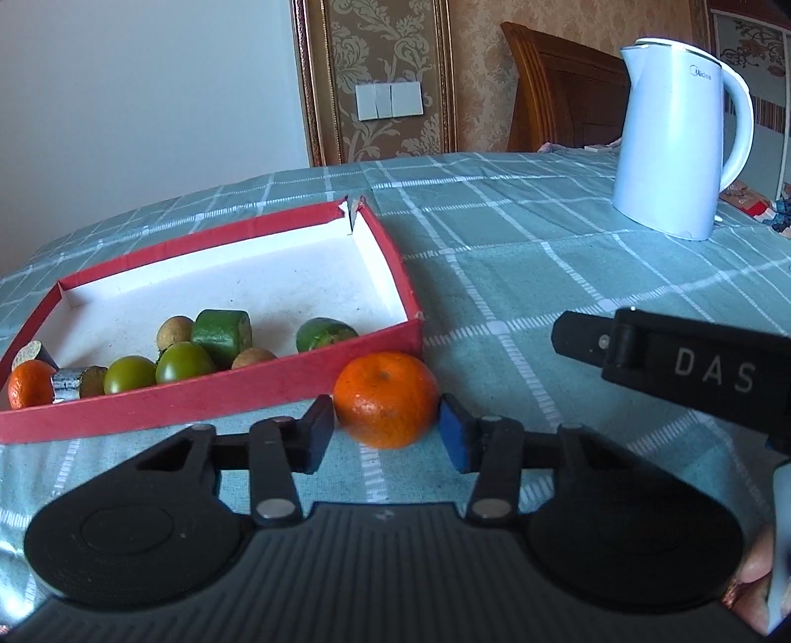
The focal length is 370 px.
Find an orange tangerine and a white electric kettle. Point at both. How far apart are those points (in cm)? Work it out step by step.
Orange tangerine: at (387, 398), depth ≈ 13.6 cm
White electric kettle: at (678, 138), depth ≈ 26.5 cm
Gap in the image plane ≈ 38.3 cm
Depth gap = 26.5 - 13.6 = 12.9 cm
Straight-line distance = sqrt(gap in the image plane^2 + depth gap^2) = sqrt(38.3^2 + 12.9^2) = 40.4 cm
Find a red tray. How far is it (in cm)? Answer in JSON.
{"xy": [207, 390], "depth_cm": 15.0}
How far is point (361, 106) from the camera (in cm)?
74.6
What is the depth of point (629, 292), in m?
0.232
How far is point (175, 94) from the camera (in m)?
0.604
